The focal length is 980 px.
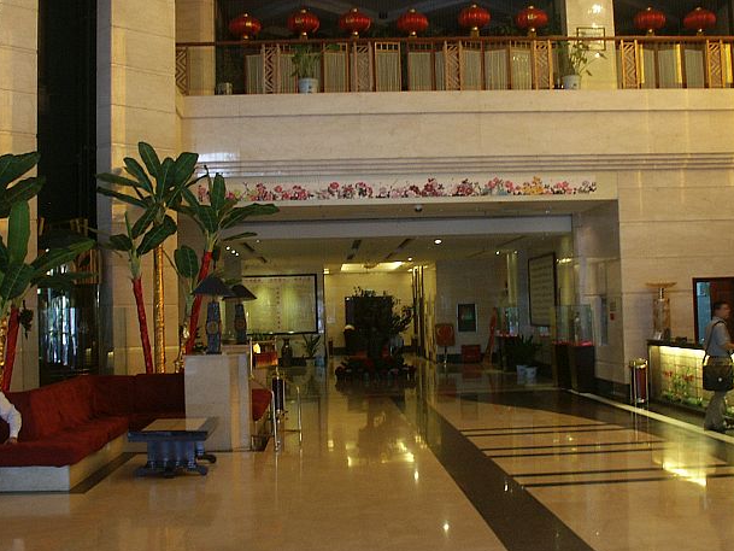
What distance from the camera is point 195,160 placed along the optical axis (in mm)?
12105

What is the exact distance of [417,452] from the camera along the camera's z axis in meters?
9.81

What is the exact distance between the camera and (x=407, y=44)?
14.6 meters

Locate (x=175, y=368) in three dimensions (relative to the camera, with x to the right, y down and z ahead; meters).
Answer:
(-2.54, 1.22, 12.97)

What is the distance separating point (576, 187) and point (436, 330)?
1072cm

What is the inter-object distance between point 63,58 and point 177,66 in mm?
1952

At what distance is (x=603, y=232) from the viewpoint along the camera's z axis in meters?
15.7

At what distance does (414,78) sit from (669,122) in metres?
3.87

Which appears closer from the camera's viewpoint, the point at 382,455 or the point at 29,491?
the point at 29,491

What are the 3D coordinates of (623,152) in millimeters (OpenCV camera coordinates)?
(3819, -1834, 14634)

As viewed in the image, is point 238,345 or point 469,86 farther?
point 469,86

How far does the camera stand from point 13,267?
909 cm

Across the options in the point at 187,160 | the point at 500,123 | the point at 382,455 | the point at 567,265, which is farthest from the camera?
the point at 567,265

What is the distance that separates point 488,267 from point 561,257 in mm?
7824

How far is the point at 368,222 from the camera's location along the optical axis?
16.3 m

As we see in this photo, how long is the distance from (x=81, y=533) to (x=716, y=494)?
4.58 meters

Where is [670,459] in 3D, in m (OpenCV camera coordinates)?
(2.78, 1.69, 9.14)

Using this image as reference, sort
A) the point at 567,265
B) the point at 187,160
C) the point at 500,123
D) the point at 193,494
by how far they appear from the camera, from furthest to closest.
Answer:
the point at 567,265 > the point at 500,123 > the point at 187,160 > the point at 193,494

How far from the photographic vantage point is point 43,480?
8.05 meters

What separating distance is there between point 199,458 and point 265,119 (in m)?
6.42

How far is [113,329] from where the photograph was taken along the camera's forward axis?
40.7 ft

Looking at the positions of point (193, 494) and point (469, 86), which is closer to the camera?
point (193, 494)

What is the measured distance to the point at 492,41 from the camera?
1460cm
